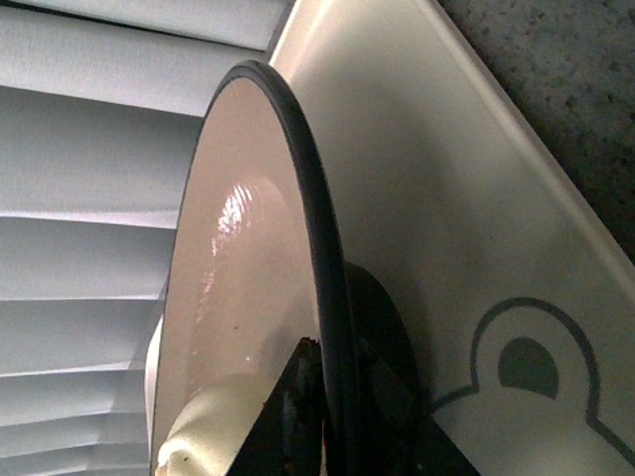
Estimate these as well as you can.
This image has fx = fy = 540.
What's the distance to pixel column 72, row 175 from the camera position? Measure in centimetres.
32.8 centimetres
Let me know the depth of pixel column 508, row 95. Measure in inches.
5.5 inches
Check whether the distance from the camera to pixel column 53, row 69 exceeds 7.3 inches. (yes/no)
yes
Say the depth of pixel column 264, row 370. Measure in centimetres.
18.8 centimetres
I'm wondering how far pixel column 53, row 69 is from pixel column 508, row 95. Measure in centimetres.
21.9 centimetres
